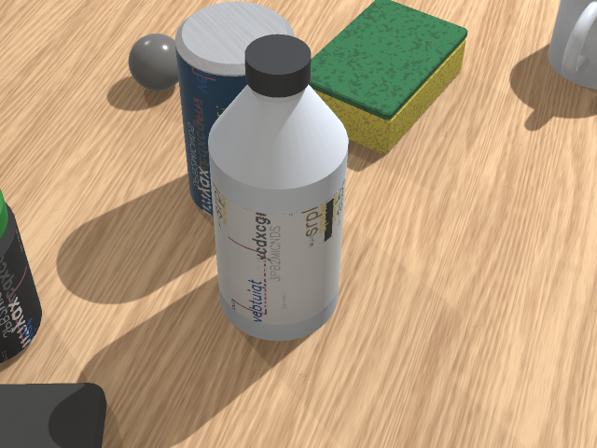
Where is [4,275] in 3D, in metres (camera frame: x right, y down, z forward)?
(-0.147, 0.026, 0.479)

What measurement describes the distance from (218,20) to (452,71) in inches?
8.50

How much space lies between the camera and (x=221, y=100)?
520mm

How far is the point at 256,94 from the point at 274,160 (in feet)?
0.102

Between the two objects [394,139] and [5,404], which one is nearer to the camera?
[5,404]

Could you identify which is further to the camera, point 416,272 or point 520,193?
point 520,193

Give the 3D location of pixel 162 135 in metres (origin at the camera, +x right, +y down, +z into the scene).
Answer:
(-0.092, -0.060, 0.649)

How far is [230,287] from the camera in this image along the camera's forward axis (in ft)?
1.696

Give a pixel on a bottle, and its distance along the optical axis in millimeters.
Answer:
[278,196], 450 millimeters

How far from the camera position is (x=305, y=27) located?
2.415 ft

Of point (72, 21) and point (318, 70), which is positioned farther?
point (72, 21)

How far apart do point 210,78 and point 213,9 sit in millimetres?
52

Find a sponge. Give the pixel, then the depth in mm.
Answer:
(386, 71), 641 mm

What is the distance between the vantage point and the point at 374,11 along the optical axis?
688 mm

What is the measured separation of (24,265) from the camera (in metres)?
0.500

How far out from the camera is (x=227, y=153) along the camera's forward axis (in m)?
0.453

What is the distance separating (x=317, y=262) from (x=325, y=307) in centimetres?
4.4

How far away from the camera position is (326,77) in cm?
63.6

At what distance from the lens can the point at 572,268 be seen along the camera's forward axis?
1.880 feet
